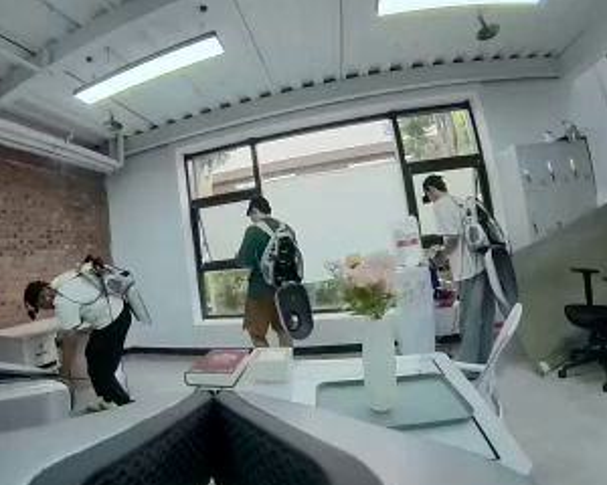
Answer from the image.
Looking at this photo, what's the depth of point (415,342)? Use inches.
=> Approx. 111.1 in
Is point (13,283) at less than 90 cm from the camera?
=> No
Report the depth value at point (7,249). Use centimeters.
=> Approx. 193.2 cm
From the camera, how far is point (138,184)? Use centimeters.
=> Approx. 346.8 cm
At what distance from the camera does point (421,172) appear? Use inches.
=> Approx. 136.0 in
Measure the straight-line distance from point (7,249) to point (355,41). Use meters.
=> Approx. 3.689 m
